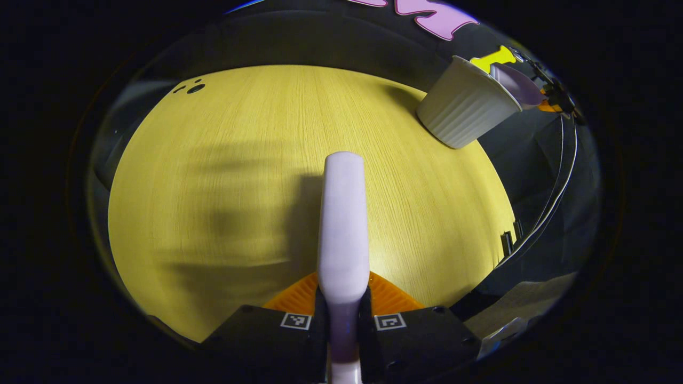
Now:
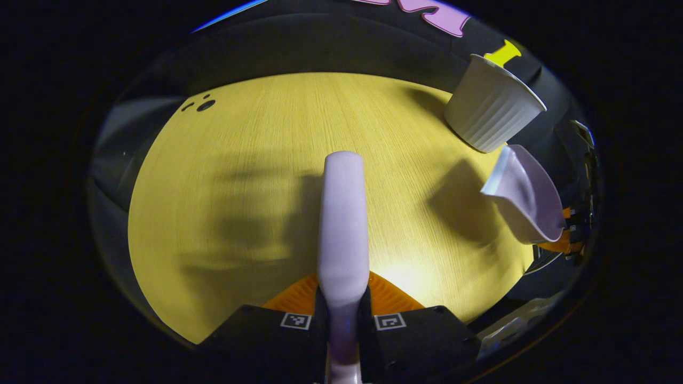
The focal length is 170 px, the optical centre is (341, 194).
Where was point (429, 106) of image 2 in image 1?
[404, 104]
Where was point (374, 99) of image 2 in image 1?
[352, 94]
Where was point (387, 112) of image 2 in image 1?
[362, 106]
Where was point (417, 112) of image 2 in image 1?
[391, 108]
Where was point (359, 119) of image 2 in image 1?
[335, 110]
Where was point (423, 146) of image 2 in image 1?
[393, 138]
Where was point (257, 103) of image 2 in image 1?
[244, 91]
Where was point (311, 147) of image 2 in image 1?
[287, 132]
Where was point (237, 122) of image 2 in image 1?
[223, 107]
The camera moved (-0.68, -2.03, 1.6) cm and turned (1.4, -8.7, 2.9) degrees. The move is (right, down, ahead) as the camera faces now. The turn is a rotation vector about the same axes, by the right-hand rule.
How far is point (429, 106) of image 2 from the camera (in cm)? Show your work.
In image 1: (404, 104)
Lens distortion: too large to triangulate
Estimated depth ~ 28.2 cm
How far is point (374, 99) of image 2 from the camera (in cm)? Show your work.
In image 1: (352, 94)
Lens distortion: too large to triangulate
Estimated depth ~ 25.8 cm
